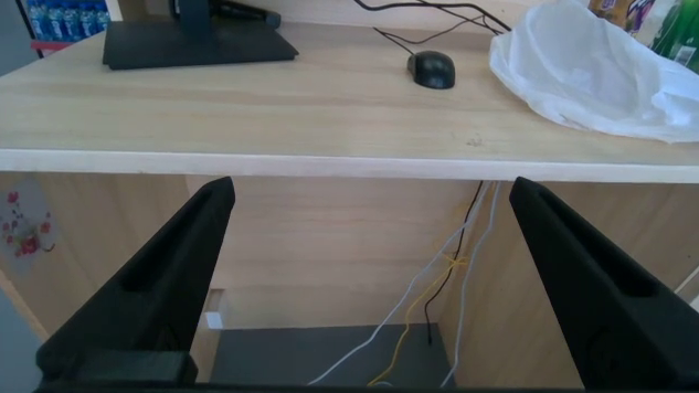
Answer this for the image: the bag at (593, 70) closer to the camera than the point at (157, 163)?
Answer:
no
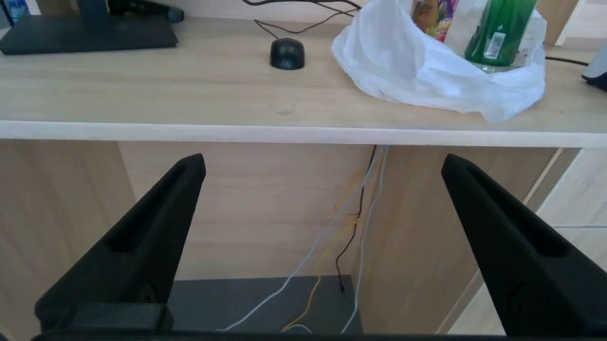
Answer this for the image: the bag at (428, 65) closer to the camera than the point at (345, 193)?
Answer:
yes
